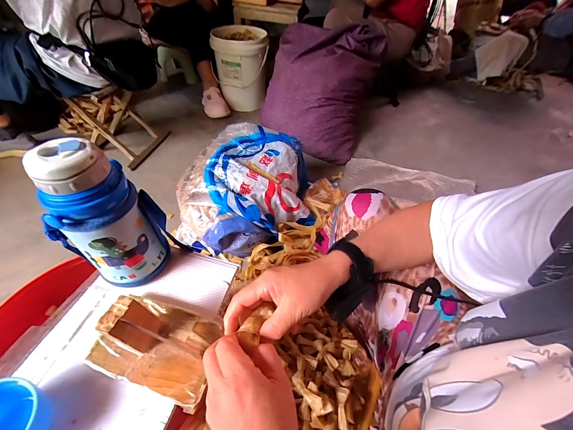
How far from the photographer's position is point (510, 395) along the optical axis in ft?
0.675

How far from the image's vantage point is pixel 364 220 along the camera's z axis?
41.6cm

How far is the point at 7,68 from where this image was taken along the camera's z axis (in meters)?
0.780

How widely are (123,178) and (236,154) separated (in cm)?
48.6

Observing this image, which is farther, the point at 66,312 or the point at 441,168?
the point at 441,168

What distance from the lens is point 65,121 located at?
47.97 inches

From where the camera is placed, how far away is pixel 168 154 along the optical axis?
1132mm

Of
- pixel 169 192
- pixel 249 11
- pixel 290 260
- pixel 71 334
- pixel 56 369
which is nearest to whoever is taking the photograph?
pixel 56 369

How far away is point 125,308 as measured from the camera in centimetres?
25.8

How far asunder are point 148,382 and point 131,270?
0.139 meters

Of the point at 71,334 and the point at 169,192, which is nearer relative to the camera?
the point at 71,334

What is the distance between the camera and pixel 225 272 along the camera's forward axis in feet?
1.278

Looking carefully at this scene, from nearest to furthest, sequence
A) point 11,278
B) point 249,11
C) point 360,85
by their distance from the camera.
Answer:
point 11,278
point 360,85
point 249,11

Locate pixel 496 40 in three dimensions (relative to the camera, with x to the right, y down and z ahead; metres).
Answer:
(1.547, -1.286, 1.872)

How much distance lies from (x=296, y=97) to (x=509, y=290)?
101.1 cm

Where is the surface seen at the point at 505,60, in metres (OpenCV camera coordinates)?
(1.512, -1.070, 1.759)

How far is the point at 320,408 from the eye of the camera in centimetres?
38.9

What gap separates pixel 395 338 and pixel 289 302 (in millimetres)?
241

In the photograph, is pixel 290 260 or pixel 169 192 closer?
pixel 290 260

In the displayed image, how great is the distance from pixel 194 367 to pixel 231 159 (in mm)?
557

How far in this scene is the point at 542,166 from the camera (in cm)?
123.8

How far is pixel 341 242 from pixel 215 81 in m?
1.339

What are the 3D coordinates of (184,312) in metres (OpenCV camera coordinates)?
(-0.132, 0.126, 0.330)
